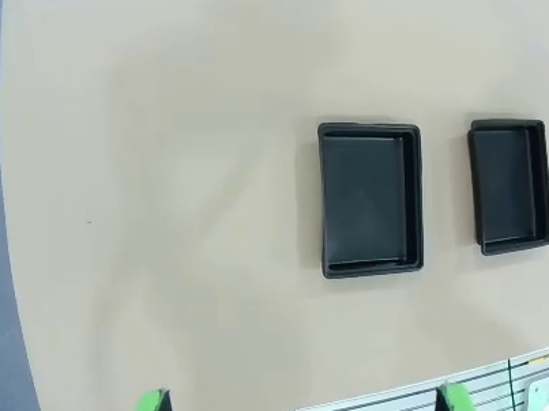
**Camera-to-spot at pixel [241, 395] range? I need it in millimetres. Tell me briefly.**
Around 600 millimeters.

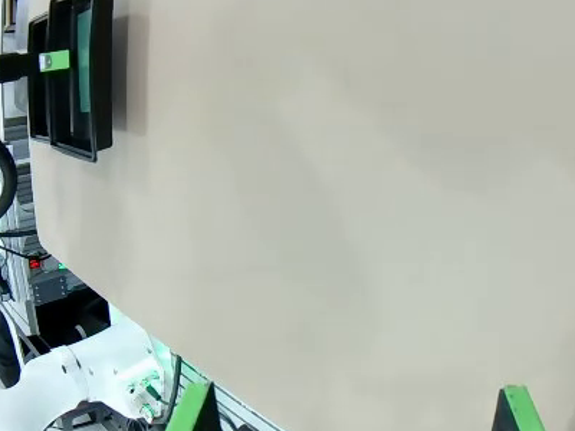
**Camera-to-spot at pixel [138, 262] range? I need it in millimetres. Tell me briefly.**
Around 596 millimeters.

